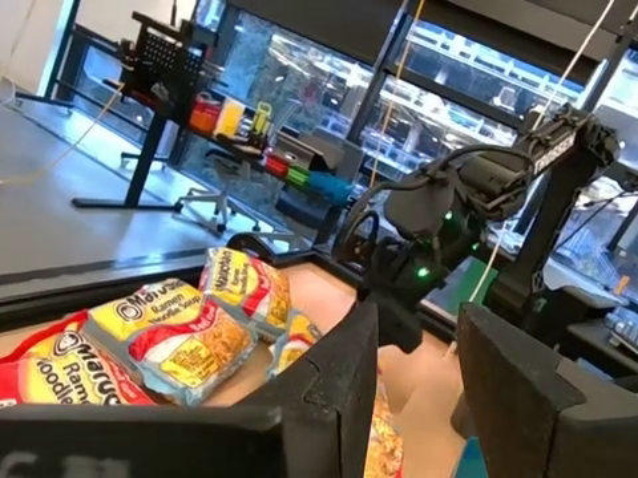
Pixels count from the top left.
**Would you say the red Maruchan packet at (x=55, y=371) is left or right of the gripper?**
left

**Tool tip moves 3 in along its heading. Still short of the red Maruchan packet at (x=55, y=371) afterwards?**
yes

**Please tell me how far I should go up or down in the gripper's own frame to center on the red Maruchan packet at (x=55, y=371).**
down by 4.2 in

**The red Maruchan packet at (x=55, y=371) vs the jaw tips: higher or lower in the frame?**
lower

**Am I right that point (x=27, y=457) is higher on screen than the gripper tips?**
no

